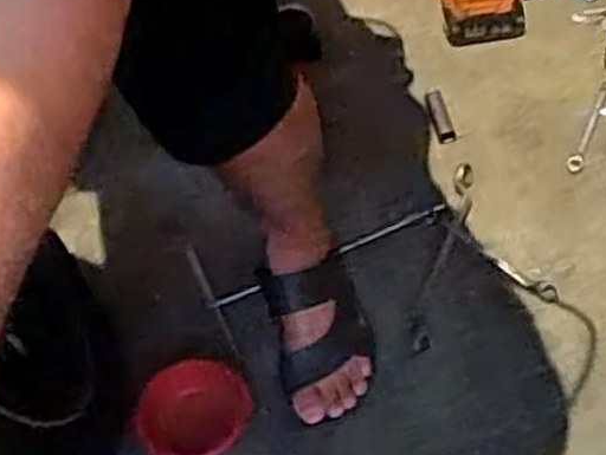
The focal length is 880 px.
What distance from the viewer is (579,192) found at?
1112 millimetres

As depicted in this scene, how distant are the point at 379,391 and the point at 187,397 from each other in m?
0.213

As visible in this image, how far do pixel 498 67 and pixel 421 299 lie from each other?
1.317 feet

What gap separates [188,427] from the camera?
99.0 centimetres

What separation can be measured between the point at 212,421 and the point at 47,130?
670 mm

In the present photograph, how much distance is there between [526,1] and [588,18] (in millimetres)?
95

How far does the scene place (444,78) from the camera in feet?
4.142

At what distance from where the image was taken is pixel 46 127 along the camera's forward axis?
1.212 ft

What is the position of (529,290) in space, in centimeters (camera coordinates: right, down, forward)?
(27.1, 7.3, 103.3)

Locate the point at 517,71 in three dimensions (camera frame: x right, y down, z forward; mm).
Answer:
(301, -218, 1238)

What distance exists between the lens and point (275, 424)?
0.988 metres

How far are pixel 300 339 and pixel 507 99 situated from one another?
462mm

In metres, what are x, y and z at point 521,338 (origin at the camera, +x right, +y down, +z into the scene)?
(0.252, 0.127, 0.994)

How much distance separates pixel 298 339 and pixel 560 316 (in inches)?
12.13

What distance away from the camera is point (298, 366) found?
1.000 m

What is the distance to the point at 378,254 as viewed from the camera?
108.9 centimetres

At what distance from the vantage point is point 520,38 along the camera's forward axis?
1.278 m

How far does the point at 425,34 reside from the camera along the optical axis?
1.320m
